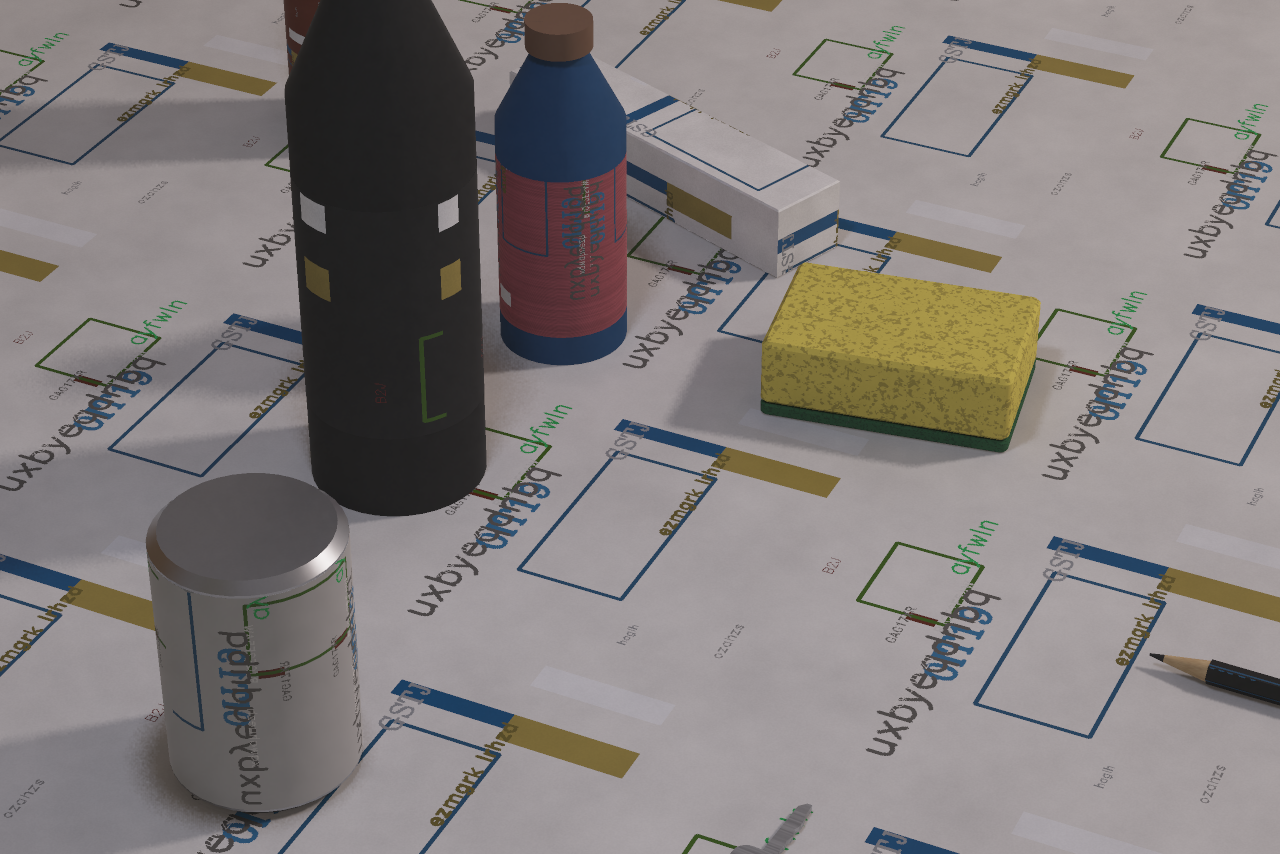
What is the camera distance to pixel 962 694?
1247 millimetres

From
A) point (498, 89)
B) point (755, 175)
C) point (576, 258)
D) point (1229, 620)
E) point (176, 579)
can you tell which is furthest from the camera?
point (498, 89)

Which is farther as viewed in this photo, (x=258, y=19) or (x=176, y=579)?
(x=258, y=19)

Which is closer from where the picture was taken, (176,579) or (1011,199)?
(176,579)

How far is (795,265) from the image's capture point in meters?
1.506

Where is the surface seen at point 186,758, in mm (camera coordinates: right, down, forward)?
(-169, 124, 1183)

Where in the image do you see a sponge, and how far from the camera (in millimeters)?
(900, 356), 1376 millimeters

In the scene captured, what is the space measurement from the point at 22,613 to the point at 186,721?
149mm

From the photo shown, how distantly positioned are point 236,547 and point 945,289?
0.411 m

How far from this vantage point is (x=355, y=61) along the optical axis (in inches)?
48.55

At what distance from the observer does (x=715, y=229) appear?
1.519 m

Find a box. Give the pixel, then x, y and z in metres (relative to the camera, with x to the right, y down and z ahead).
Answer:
(723, 180), at (0.040, -0.117, 1.502)

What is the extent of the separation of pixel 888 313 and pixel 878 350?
3.1cm

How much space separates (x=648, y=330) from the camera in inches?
57.61

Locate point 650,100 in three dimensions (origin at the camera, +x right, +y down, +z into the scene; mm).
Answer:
(5, -162, 1566)

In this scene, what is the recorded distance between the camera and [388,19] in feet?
4.036

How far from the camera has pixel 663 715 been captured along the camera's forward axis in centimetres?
123.6

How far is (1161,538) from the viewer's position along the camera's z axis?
1.331m

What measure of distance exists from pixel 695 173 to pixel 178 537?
0.444 metres
